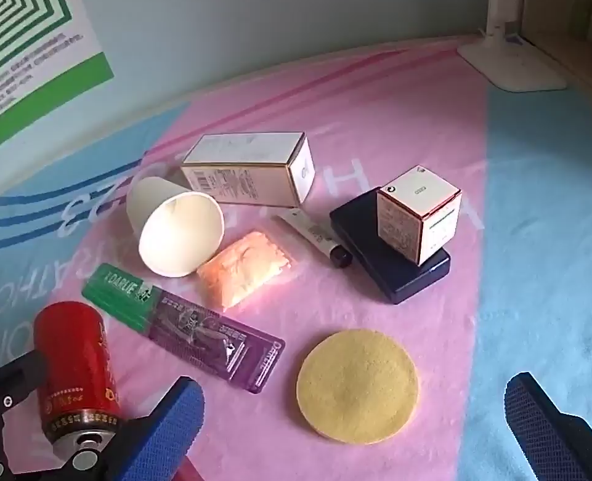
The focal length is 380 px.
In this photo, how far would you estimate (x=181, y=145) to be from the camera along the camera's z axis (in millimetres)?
443

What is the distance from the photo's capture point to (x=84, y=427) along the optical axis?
0.618ft

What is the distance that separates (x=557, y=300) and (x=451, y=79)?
0.320 metres

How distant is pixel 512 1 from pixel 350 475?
565 millimetres

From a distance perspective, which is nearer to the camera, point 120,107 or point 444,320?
point 444,320

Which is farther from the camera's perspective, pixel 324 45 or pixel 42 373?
pixel 324 45

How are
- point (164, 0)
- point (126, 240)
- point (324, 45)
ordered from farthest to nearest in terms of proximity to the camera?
point (324, 45), point (164, 0), point (126, 240)

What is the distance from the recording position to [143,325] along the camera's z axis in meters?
0.283

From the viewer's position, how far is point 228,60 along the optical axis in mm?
531

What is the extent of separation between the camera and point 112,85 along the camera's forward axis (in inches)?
20.52

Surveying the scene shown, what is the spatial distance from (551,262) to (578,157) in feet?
0.486

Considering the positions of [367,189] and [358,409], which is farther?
[367,189]

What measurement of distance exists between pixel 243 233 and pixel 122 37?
0.406m

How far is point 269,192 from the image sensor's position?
0.320 meters

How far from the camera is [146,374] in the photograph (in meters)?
0.256

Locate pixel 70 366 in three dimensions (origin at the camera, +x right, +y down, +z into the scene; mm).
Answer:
(-158, 80, 215)

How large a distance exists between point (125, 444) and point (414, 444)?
0.555 ft

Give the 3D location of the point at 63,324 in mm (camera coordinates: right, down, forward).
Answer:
(-177, 57, 240)

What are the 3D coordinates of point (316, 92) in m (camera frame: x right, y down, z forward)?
(0.021, -0.187, 0.451)

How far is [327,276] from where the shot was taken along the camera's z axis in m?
0.273

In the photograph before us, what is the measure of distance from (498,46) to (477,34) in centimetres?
9.5

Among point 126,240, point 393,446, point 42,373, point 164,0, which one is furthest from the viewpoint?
point 164,0

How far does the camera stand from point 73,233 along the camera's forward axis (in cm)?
39.1
